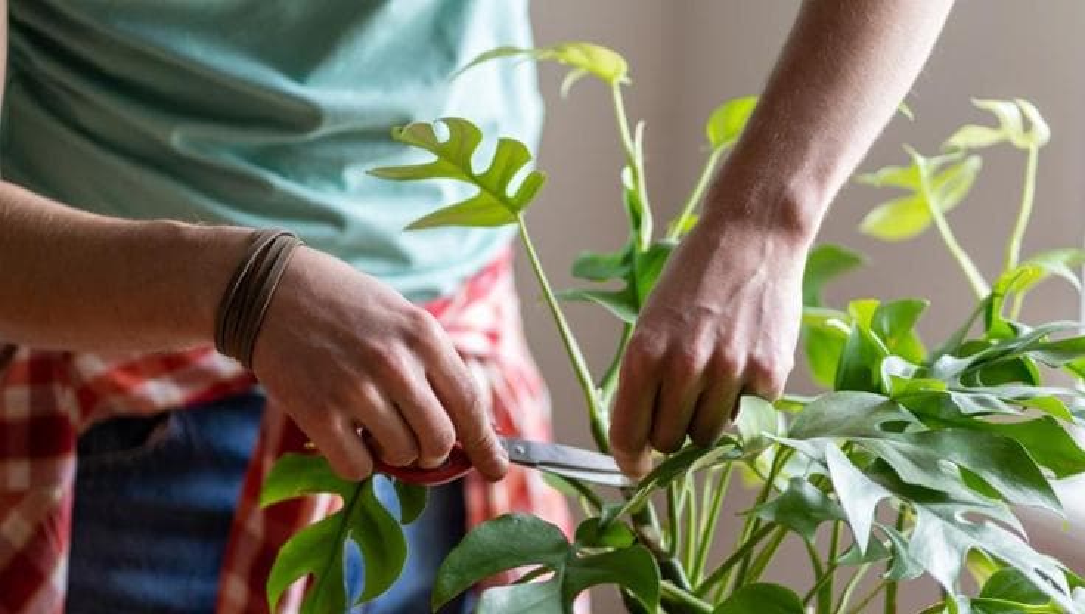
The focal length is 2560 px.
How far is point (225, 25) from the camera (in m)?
1.631
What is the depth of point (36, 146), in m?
1.662
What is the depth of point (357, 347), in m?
1.331
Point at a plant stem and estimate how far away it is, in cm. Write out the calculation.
Position in the image: (570, 343)
Endpoints: (517, 216), (608, 446)
Size in pixels = √((608 − 517)² + (446 − 216)²) = 247 px
True size ≈ 14.0 cm
Distance from the camera = focal length × true size / size in pixels = 2560 × 14.0 / 247 = 145.1 cm
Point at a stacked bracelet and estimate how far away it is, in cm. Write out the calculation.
Position in the image: (251, 292)
Endpoints: (226, 354), (278, 230)
Size in pixels = √((278 − 226)² + (354 − 230)²) = 134 px
True size ≈ 7.1 cm
Distance from the camera = focal length × true size / size in pixels = 2560 × 7.1 / 134 = 135.6 cm
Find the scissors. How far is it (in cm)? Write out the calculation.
Position in the image: (524, 458)
Endpoints: (377, 467), (634, 481)
Size in pixels = √((634 − 377)² + (481 − 467)²) = 257 px
True size ≈ 14.0 cm
Distance from the camera = focal length × true size / size in pixels = 2560 × 14.0 / 257 = 139.5 cm
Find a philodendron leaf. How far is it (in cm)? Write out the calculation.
Position in the image: (462, 170)
Endpoints: (391, 136), (533, 198)
Size in pixels = √((533 − 391)² + (198 − 136)²) = 155 px
True size ≈ 8.6 cm
Distance from the camera = focal length × true size / size in pixels = 2560 × 8.6 / 155 = 142.0 cm
